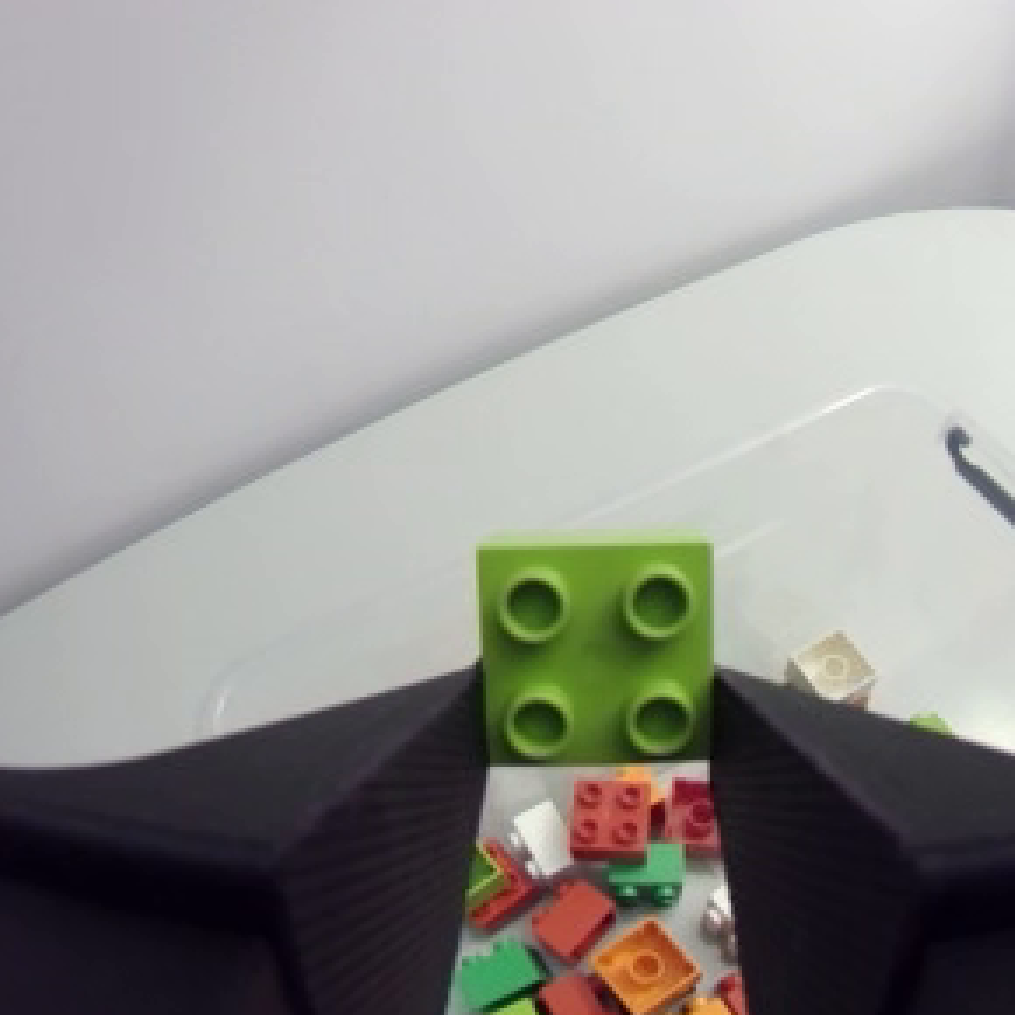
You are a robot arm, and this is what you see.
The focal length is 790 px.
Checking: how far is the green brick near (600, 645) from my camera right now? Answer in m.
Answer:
0.104 m
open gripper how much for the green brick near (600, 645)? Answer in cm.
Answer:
3.1 cm
